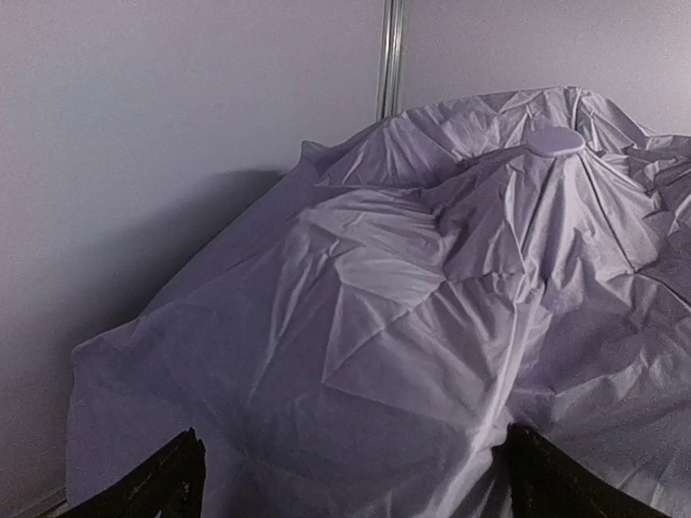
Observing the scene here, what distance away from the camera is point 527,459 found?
0.260 ft

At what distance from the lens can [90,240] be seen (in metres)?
0.368

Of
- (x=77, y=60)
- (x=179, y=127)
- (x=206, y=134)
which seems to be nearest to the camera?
(x=77, y=60)

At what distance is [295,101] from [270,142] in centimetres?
8.6

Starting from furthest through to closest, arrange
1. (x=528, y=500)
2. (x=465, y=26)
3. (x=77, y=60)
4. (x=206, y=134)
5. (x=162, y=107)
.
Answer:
(x=465, y=26), (x=206, y=134), (x=162, y=107), (x=77, y=60), (x=528, y=500)

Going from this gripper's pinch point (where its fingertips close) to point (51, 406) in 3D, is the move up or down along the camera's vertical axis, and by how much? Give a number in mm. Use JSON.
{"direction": "down", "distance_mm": 138}

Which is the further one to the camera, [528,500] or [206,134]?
[206,134]

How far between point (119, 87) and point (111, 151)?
77mm

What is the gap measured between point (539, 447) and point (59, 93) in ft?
1.571

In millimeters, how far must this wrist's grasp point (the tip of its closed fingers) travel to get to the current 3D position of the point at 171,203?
453

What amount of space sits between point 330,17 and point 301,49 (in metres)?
0.095

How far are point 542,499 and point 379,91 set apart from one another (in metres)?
0.791

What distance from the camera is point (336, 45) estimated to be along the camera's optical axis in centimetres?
58.0

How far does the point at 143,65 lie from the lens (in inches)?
13.47

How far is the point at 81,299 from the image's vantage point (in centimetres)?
37.5

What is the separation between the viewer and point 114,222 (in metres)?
0.389

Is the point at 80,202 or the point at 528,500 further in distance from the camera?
the point at 80,202

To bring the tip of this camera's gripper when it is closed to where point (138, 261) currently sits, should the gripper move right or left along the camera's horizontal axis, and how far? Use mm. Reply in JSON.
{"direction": "left", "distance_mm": 285}

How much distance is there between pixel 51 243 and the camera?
0.326m

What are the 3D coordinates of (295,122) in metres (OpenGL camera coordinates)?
(-0.096, 0.243, -0.578)

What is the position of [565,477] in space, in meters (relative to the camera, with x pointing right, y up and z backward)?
(0.047, -0.046, -0.061)

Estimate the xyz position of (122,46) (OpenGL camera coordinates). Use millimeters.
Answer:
(-265, 254, -310)

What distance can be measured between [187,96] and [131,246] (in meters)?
0.210

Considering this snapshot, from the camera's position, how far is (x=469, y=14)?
56.6 cm

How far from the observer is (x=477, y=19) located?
56.2 cm

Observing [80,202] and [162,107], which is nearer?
[80,202]

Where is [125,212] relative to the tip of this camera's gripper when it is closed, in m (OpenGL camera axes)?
(-0.287, 0.122, -0.304)
